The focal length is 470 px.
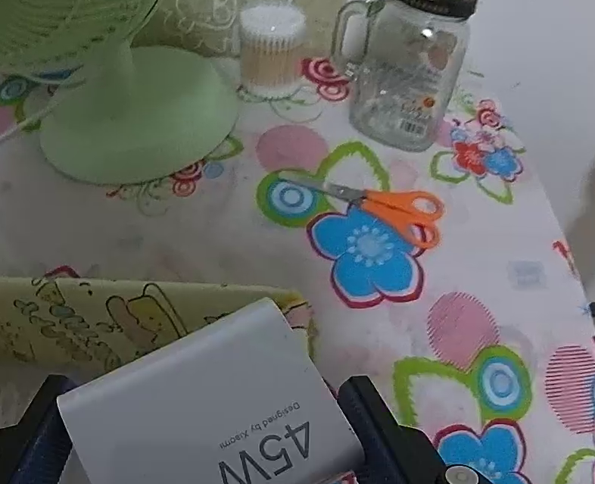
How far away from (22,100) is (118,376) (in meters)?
0.41

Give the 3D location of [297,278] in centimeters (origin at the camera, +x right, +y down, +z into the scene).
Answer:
(0.0, 2.3, 29.9)

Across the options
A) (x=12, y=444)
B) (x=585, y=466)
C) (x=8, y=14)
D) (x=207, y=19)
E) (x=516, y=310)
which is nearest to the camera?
(x=12, y=444)

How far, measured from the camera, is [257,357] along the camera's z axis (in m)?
0.10

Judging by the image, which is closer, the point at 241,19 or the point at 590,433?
the point at 590,433

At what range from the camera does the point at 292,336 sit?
104 mm

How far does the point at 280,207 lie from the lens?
33.2 cm

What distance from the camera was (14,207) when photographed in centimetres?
31.2

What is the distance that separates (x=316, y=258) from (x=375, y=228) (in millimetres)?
51

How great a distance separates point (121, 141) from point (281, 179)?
127 mm

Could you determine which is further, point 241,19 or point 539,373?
point 241,19

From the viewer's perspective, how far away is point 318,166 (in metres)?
0.36

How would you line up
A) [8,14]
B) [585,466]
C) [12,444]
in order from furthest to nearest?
[585,466]
[8,14]
[12,444]

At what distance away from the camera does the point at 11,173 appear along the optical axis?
1.089ft

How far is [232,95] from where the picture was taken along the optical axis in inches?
15.31

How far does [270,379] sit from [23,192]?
314 mm

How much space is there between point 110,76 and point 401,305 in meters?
0.27

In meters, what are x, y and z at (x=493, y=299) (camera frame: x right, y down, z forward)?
(0.138, 0.038, 0.304)

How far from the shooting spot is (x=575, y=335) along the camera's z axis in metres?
0.29

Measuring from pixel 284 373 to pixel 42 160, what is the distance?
334 millimetres

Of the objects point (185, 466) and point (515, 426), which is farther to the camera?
point (515, 426)

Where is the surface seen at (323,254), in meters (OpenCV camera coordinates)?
(0.018, 0.008, 0.312)

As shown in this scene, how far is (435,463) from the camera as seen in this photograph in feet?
0.27
